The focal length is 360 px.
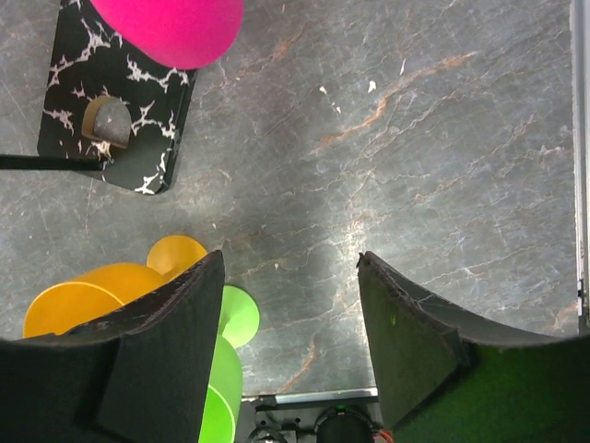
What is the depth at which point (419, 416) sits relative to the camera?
0.080 meters

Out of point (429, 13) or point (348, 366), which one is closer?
point (429, 13)

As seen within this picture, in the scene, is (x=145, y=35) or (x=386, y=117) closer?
(x=145, y=35)

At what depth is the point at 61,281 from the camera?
1.352ft

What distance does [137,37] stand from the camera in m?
0.193

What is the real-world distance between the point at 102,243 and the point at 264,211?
187 millimetres

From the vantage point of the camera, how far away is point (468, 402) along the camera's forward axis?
0.199 ft

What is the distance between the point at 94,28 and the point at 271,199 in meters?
0.238

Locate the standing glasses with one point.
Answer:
(91, 286)

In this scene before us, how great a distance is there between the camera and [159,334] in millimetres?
77

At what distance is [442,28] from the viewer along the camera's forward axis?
0.335 meters

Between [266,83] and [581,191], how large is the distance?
0.327 meters

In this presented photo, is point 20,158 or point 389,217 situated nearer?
point 20,158

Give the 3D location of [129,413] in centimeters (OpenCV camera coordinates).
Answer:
(-3.1, 3.5, 6.6)

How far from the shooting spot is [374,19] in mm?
339

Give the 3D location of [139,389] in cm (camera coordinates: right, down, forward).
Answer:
(-2.9, 3.1, 6.6)

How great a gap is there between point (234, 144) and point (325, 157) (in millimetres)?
94

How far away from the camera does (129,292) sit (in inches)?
9.34
